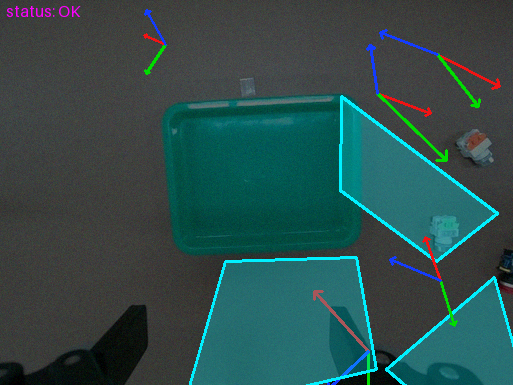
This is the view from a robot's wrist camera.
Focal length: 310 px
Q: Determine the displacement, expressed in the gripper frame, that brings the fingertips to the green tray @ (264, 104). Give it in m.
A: 0.018 metres to the right, 0.182 metres up, 0.367 metres forward.
